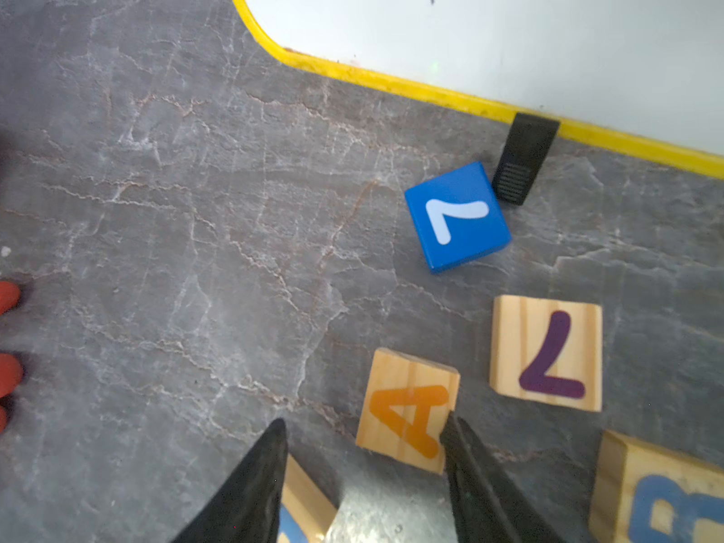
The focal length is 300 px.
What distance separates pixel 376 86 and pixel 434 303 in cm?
9.1

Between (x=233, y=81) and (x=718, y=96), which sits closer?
(x=718, y=96)

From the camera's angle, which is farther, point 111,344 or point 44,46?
point 44,46

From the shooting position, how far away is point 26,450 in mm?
148

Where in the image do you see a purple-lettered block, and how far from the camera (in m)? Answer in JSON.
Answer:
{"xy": [546, 352], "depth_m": 0.095}

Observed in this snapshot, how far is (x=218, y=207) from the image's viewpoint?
0.474 feet

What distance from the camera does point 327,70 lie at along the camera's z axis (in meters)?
0.137

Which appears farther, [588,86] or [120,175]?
[120,175]

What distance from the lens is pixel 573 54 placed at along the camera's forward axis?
0.091 m

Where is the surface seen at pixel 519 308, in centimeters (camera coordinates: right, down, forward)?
(5.1, 1.1, 9.8)

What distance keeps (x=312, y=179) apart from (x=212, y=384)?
0.307 feet

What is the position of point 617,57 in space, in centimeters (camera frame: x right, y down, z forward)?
(7.5, -5.8, 8.7)

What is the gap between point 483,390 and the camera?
0.108 metres

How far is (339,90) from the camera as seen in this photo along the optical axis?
0.454 ft

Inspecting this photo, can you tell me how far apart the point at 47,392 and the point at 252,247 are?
124mm

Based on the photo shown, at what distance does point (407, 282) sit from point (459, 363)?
3.3 cm

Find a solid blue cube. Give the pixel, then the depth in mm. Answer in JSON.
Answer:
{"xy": [457, 216], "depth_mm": 106}

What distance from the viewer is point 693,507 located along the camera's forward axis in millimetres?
84

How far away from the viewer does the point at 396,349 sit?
0.383ft
